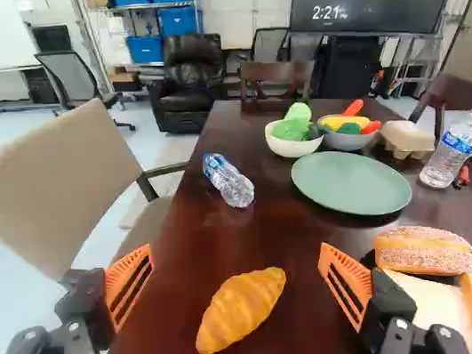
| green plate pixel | (353, 181) |
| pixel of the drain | Not in frame. |
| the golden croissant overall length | 140 mm. |
